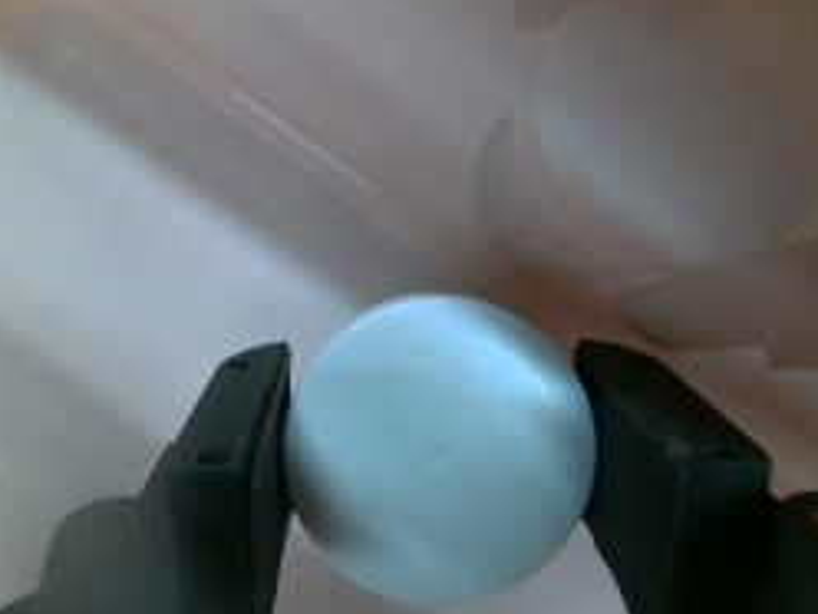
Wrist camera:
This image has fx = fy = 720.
Q1. need width of the white ball
A: 3.6cm
B: 2.3cm
A1. A

